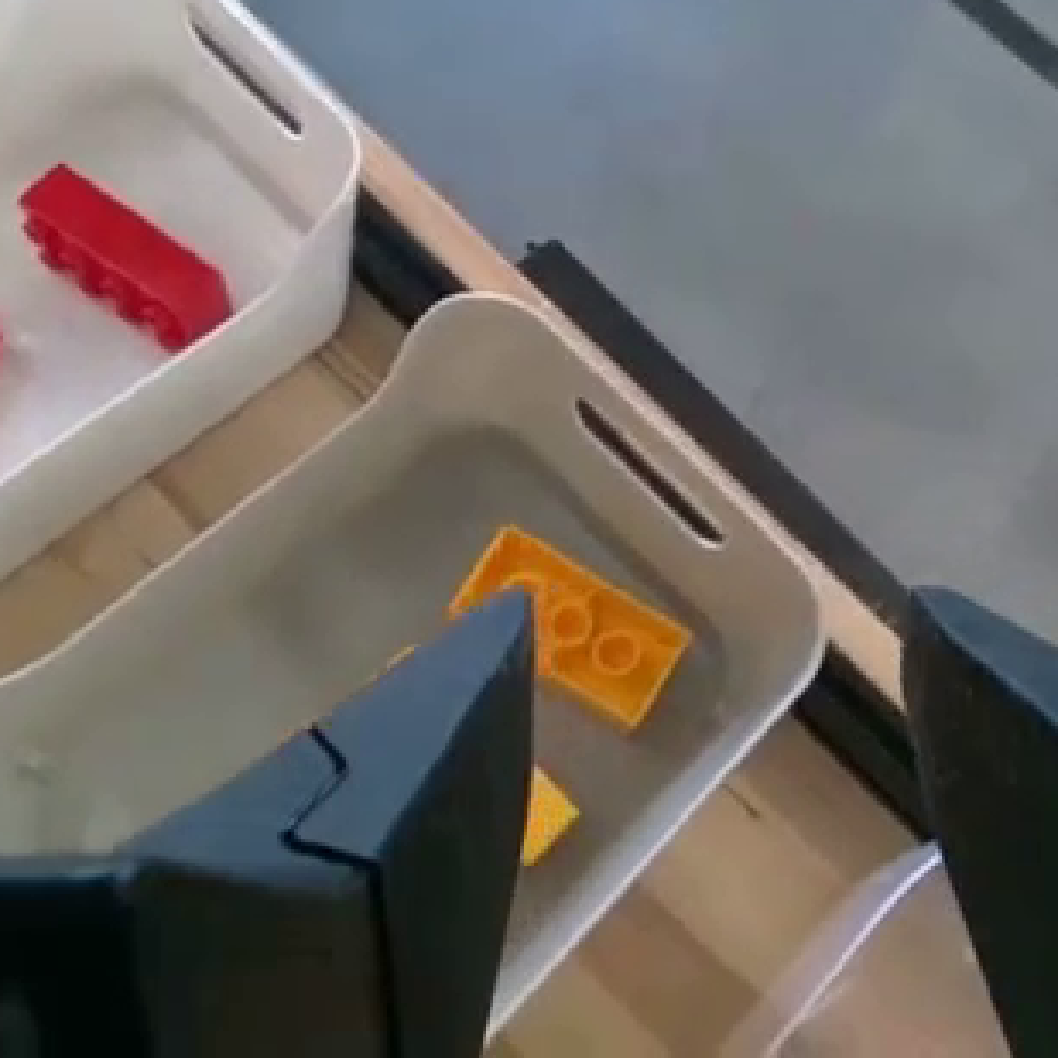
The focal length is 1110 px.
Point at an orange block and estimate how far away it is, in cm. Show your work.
Location: (611, 641)
Edges: (476, 563), (664, 683)
Span in the image = √((664 − 476)² + (683 − 563)²) = 223 px
Actual span ≈ 6.7 cm
Depth = focal length × actual span / span in the image = 1110 × 6.7 / 223 = 33.3 cm
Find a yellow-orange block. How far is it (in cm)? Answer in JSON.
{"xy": [556, 813], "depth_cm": 30.5}
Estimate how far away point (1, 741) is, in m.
0.283
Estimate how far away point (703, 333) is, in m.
1.407
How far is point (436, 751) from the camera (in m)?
0.071
